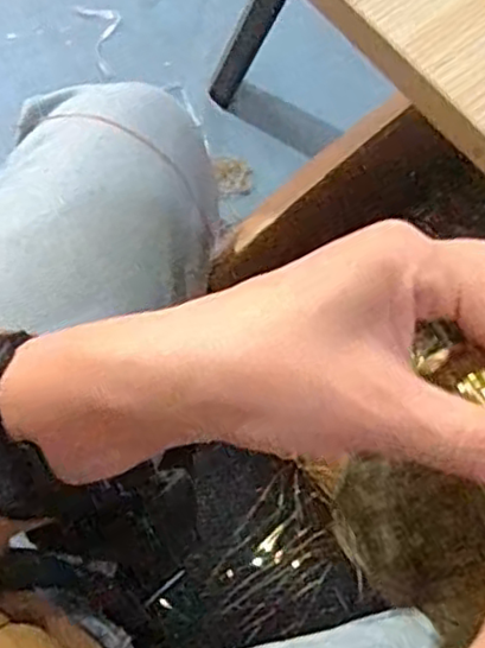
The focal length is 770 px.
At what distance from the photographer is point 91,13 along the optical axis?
1212 millimetres

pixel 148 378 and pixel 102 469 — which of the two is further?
pixel 102 469

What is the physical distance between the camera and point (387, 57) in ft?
1.196

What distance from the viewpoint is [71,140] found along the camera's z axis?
1.846ft

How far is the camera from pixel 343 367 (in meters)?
0.228

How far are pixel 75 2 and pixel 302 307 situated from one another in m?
1.170

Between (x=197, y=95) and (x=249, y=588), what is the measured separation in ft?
2.858

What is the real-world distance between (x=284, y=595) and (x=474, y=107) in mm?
356

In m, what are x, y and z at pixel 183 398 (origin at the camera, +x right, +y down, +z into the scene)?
(-0.018, 0.022, 0.237)

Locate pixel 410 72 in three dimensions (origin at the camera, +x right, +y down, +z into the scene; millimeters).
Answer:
(80, -119, 359)

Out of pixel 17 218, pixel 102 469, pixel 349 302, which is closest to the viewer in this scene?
pixel 349 302

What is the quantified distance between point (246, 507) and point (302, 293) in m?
0.355

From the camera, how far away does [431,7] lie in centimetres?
36.4

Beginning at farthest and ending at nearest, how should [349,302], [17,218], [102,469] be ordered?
[17,218] > [102,469] > [349,302]

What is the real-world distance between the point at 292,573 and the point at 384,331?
1.192 ft

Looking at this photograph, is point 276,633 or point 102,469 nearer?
point 102,469

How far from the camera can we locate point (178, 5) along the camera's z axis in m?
1.231

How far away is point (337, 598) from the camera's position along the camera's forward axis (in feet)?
1.810

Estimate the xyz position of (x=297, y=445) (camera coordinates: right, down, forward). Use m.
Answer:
(0.016, 0.035, 0.234)

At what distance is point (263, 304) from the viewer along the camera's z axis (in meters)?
0.242

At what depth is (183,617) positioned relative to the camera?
1.776ft

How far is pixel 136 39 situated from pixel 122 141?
29.04 inches
